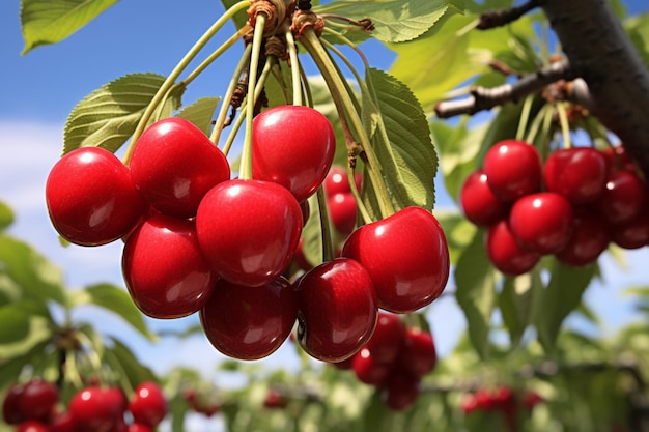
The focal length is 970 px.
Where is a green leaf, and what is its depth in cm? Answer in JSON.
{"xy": [398, 143], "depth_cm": 24.9}
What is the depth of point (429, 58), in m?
0.40
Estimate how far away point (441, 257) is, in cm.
21.5
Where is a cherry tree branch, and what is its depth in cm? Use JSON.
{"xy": [508, 91], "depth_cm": 37.4}
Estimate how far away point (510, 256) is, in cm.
36.0
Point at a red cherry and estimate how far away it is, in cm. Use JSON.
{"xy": [249, 230], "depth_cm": 19.7}
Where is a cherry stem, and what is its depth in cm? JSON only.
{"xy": [350, 110], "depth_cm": 22.2}
